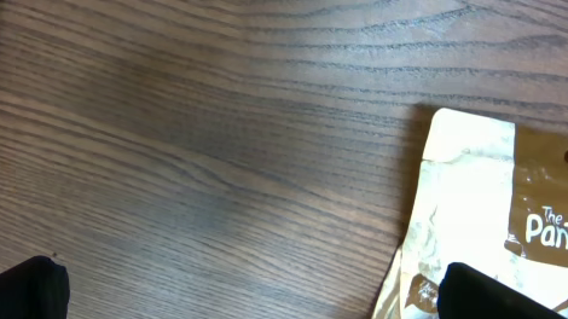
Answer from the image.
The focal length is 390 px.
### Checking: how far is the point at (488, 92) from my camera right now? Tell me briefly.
The camera is 22.6 cm from the point at (488, 92).

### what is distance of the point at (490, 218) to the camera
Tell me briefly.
Around 20.6 cm.

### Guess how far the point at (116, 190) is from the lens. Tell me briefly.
I'd estimate 23.7 cm.

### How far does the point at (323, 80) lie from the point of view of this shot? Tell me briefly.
The camera is 22.2 cm from the point at (323, 80).

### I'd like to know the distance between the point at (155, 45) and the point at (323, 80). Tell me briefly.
Somewhere around 9.7 cm.

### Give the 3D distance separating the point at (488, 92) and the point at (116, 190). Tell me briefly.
Somewhere around 22.5 cm.

